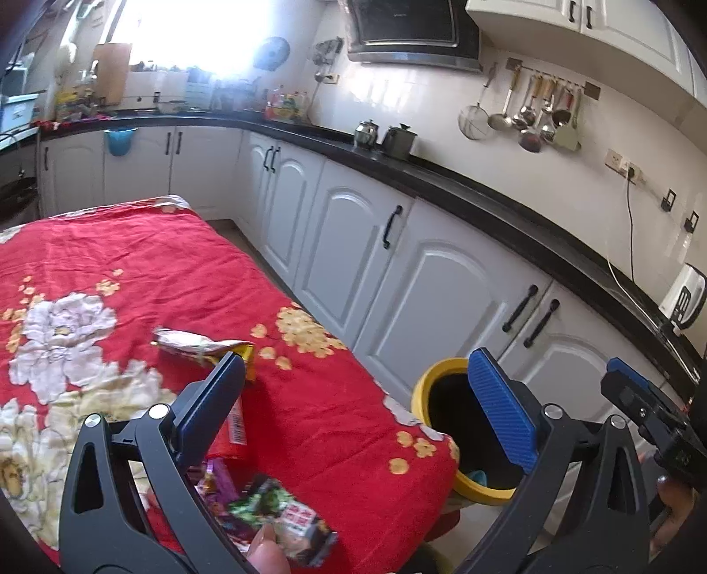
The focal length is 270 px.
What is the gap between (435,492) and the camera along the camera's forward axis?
190 millimetres

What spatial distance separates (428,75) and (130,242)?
1.442 m

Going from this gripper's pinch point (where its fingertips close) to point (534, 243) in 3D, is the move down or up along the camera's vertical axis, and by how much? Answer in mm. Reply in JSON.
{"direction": "up", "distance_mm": 109}

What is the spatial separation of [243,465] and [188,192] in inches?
62.78

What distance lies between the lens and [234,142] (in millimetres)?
1335

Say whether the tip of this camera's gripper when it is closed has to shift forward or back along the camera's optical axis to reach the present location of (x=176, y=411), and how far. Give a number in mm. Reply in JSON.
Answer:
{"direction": "back", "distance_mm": 65}

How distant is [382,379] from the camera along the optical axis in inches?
33.82

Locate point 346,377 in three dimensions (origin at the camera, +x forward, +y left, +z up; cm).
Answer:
(27.7, 0.7, -10.3)

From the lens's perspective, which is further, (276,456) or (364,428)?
(364,428)

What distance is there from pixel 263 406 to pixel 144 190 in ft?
4.957

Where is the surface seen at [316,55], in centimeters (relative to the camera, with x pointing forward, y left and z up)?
(155.9, 28.7, 175.4)

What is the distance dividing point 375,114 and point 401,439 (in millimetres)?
1583

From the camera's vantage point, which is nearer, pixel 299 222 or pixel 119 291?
pixel 119 291

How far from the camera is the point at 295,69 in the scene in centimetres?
165.4

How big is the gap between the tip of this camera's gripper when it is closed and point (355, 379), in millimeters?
164

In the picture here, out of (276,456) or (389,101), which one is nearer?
(276,456)

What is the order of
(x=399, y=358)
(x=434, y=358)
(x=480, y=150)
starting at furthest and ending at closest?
(x=480, y=150) > (x=399, y=358) > (x=434, y=358)

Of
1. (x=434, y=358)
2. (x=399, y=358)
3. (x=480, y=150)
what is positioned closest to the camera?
(x=434, y=358)

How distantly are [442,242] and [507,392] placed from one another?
593mm

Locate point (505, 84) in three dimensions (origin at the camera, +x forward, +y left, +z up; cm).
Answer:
(81.3, -66.3, 85.8)

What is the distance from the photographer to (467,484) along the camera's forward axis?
9.09 inches

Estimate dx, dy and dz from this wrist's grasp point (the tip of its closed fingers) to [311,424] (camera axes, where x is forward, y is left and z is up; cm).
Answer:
(9.5, 3.8, -9.8)

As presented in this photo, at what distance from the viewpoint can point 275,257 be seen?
4.109 feet

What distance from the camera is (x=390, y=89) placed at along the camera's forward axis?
4.086 ft

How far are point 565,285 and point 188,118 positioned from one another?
170.9cm

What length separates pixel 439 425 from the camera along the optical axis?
19.58 inches

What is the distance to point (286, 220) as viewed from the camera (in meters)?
1.132
